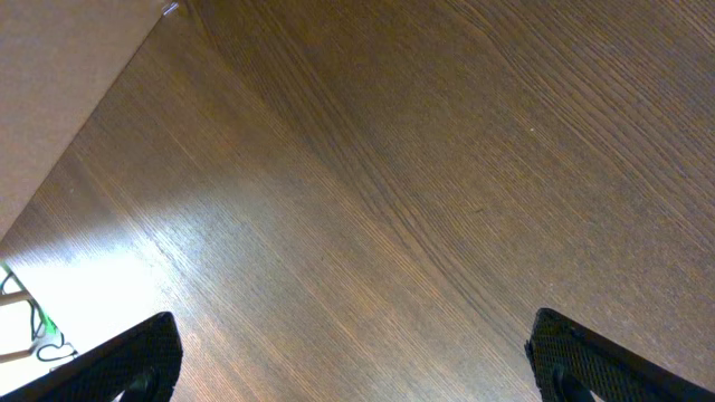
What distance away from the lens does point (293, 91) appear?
1.147 ft

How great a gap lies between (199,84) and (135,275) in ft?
0.737

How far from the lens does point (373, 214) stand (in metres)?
0.341

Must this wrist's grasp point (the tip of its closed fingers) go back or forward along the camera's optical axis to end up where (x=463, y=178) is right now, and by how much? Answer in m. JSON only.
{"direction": "forward", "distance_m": 0.225}

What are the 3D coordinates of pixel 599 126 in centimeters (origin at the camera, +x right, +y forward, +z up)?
(19.7, 29.4, 6.1)

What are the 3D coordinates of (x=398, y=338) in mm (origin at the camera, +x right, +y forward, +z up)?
(38, 344, -130)

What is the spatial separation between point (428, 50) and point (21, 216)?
0.509 meters

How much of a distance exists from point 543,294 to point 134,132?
44.1 centimetres

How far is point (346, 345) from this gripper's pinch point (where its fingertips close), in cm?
28.2

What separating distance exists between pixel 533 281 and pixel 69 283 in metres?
0.510

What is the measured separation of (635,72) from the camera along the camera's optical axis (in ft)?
0.936

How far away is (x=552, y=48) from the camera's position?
11.70 inches

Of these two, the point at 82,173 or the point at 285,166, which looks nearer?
the point at 285,166

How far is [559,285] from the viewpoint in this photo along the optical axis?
30.9 cm

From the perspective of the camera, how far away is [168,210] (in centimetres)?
39.0

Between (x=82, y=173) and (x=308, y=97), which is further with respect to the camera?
(x=82, y=173)

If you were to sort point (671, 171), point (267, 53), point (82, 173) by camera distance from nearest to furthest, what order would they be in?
1. point (671, 171)
2. point (267, 53)
3. point (82, 173)

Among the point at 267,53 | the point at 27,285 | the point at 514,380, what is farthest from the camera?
the point at 27,285

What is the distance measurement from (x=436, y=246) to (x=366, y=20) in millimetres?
215

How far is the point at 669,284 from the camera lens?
290mm

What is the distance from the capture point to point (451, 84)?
317mm

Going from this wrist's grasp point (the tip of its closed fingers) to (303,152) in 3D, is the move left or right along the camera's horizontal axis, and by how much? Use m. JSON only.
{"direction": "left", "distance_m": 0.052}

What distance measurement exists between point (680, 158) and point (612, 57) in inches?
3.76

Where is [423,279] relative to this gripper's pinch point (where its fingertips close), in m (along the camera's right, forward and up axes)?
(0.062, 0.239, -0.038)

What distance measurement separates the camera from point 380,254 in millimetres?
342

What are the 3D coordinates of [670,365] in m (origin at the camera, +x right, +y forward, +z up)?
(0.256, 0.294, -0.134)

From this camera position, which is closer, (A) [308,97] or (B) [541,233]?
(B) [541,233]
